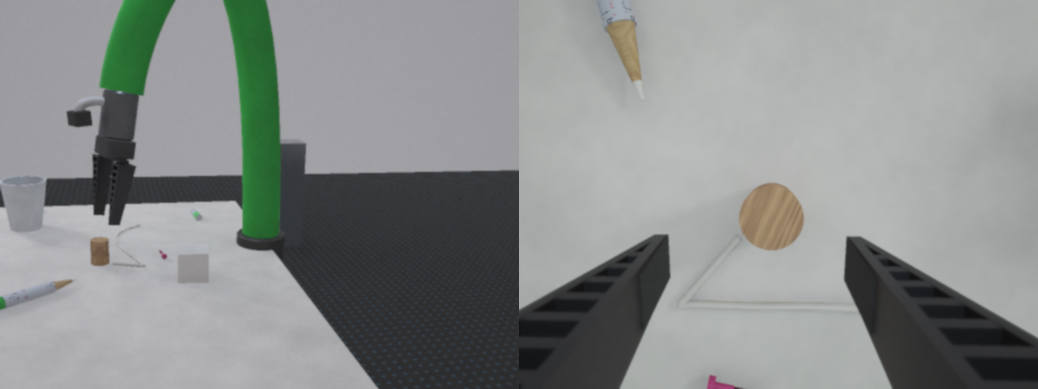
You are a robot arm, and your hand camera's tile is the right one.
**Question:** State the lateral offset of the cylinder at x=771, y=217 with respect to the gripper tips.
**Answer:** Right by 7 mm.

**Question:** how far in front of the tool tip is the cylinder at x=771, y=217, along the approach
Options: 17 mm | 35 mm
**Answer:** 35 mm

